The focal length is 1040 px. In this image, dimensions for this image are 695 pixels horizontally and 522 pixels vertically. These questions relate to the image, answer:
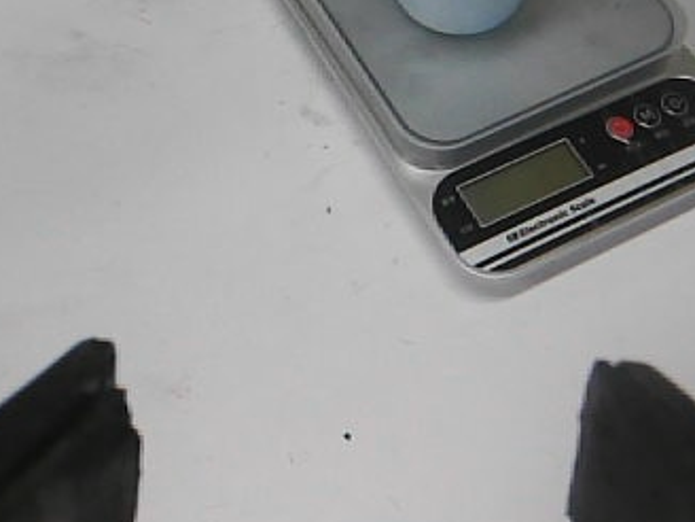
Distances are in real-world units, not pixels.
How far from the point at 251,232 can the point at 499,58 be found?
0.126 metres

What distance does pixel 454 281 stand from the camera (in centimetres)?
42.0

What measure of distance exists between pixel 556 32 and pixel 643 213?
0.279 feet

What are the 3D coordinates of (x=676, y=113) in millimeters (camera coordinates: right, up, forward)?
(140, 63, 436)

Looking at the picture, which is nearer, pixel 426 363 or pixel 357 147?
pixel 426 363

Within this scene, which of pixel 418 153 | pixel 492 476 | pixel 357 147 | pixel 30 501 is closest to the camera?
pixel 30 501

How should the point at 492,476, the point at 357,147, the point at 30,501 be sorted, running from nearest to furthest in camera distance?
the point at 30,501 < the point at 492,476 < the point at 357,147

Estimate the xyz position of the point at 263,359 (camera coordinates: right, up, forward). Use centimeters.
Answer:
(-3.2, -3.8, 40.4)

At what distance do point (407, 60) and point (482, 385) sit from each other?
13.5 cm

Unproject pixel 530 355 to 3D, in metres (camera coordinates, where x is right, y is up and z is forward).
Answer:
(0.071, -0.037, 0.406)

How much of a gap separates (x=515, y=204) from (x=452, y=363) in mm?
68

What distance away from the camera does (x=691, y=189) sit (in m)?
0.423

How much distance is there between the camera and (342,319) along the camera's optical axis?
0.412m

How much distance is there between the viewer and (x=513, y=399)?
39.8 cm

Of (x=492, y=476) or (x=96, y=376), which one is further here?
(x=492, y=476)

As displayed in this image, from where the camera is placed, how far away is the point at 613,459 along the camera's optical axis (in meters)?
0.111

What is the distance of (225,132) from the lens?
0.451m

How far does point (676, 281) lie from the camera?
423 mm

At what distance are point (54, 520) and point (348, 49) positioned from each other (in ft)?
1.152

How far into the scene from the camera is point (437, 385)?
40.0cm

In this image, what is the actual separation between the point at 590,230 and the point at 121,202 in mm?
192

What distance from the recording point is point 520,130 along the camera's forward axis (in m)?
0.421

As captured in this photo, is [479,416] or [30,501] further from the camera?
[479,416]
